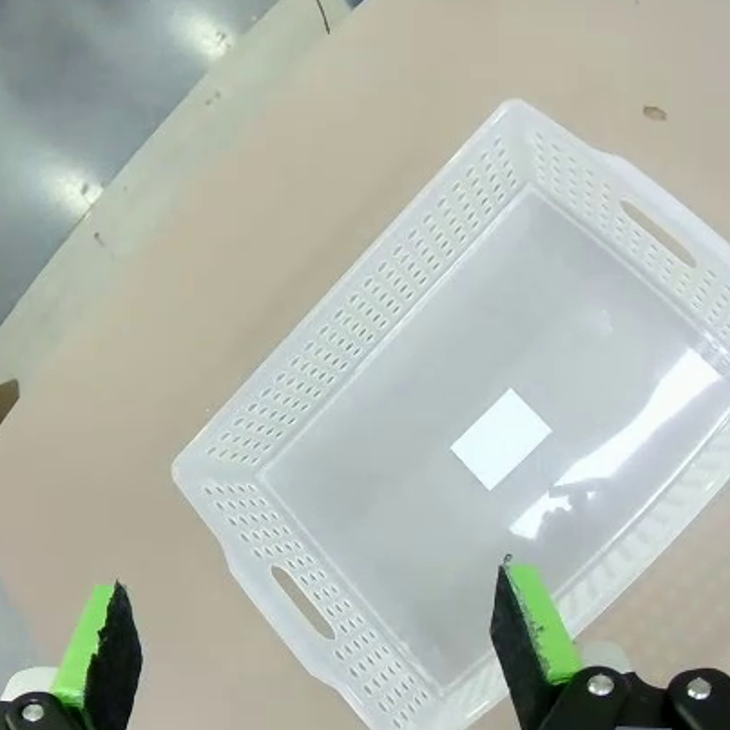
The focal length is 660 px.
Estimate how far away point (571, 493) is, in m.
0.344
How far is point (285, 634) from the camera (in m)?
0.320
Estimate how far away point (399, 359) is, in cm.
39.9
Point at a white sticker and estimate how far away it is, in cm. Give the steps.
Position in the image: (506, 435)
Edges: (470, 470), (532, 408)
Size in pixels = sqrt((532 - 470)^2 + (470 - 408)^2) = 88 px
Actual size ≈ 5.1 cm
Depth = focal length * actual size / size in pixels = 660 * 5.1 / 88 = 38.2 cm
